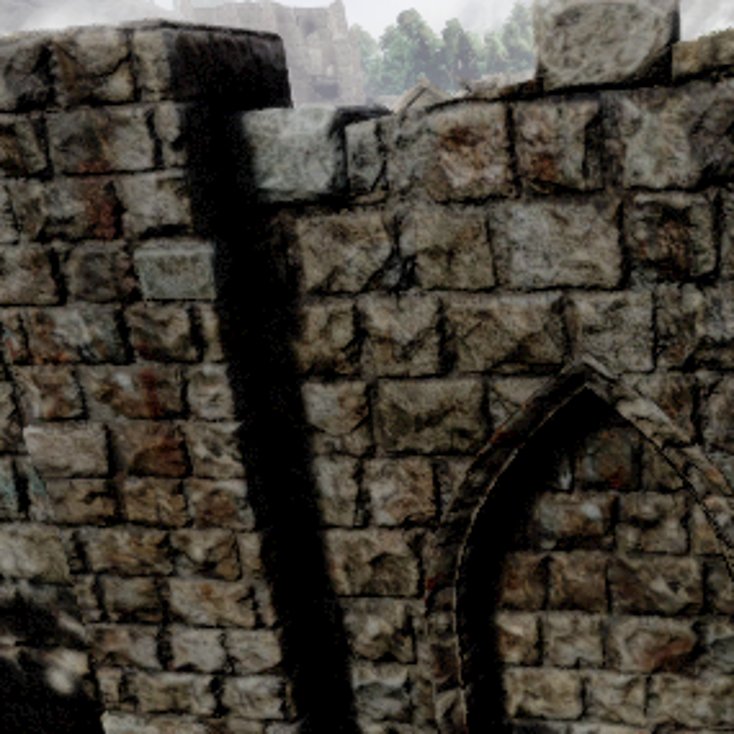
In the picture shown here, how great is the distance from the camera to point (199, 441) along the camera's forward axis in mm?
4772

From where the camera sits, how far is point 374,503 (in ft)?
16.2

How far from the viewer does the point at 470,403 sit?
453 cm

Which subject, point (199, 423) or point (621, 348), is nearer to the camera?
point (621, 348)

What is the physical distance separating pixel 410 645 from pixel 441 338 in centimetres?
202

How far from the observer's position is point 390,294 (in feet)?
14.7

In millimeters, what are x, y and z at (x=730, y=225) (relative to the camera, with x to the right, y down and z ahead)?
(1771, -695, 3753)

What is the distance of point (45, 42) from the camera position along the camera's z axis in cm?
430

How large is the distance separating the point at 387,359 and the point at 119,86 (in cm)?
188

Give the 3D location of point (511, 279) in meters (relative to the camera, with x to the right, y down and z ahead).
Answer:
(0.77, -0.46, 4.22)

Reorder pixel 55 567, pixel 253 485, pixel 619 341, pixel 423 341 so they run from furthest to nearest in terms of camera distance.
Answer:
1. pixel 55 567
2. pixel 253 485
3. pixel 423 341
4. pixel 619 341

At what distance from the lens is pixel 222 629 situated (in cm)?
516

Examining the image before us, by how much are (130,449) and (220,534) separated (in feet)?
2.26

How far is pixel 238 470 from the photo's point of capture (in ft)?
15.6

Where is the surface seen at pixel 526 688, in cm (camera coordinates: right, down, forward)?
(107, 211, 534)

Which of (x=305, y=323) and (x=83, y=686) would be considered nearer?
(x=305, y=323)

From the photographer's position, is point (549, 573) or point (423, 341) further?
point (549, 573)

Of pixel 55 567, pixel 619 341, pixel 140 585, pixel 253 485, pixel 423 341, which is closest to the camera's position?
pixel 619 341

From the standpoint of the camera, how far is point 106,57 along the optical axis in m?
4.22

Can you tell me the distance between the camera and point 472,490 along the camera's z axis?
471cm

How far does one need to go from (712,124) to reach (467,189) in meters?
1.24

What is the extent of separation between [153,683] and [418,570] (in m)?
1.84

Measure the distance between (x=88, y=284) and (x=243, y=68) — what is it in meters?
1.44
